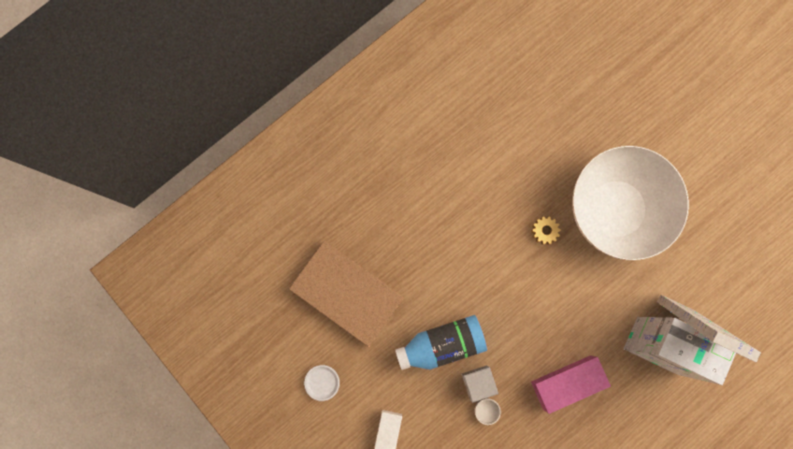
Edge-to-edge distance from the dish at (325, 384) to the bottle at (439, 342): 0.09 m
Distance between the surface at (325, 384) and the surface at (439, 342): 0.18 m
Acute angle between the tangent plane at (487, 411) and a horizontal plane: 0 degrees
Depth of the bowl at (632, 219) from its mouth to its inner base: 0.07 m
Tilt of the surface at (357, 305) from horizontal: 0 degrees
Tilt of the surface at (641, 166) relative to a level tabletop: 55 degrees
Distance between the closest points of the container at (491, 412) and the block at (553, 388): 0.06 m
